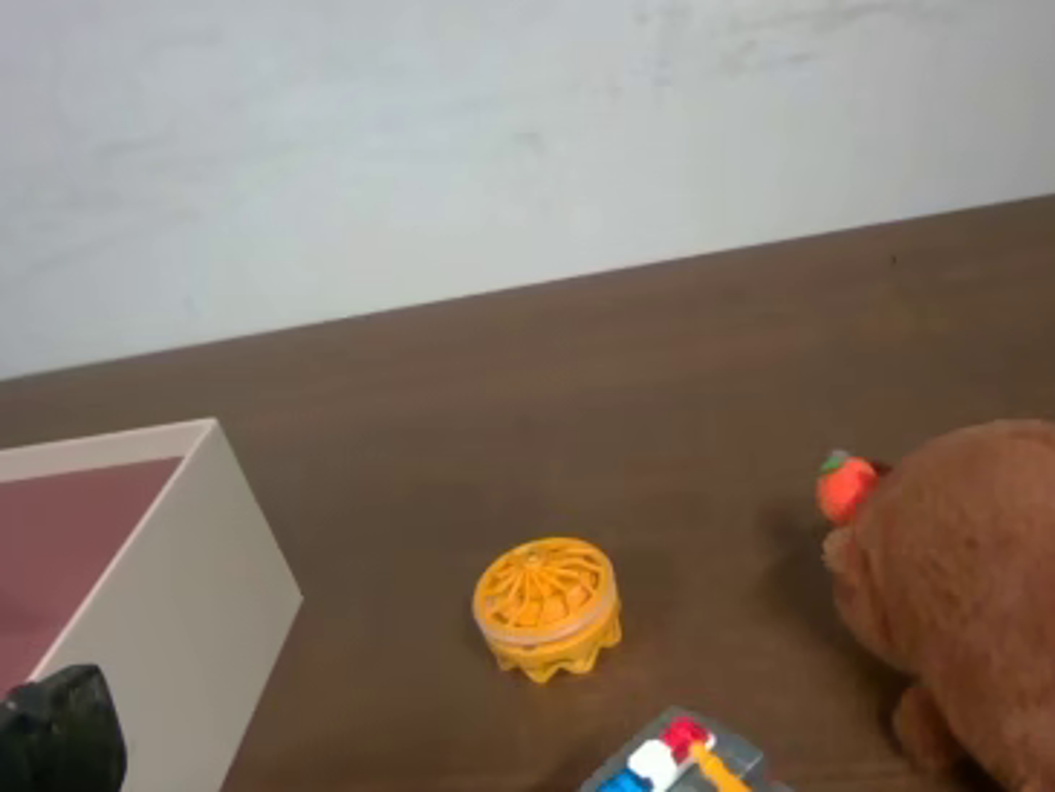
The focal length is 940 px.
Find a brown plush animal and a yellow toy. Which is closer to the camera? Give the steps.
Brown plush animal: at (1024, 553), depth ~ 23.1 cm
Yellow toy: at (550, 611), depth ~ 32.2 cm
Compare the depths: 23.1 < 32.2
Closer: brown plush animal
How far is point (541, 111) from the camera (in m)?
0.582
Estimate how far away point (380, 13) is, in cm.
55.7
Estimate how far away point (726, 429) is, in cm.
44.2
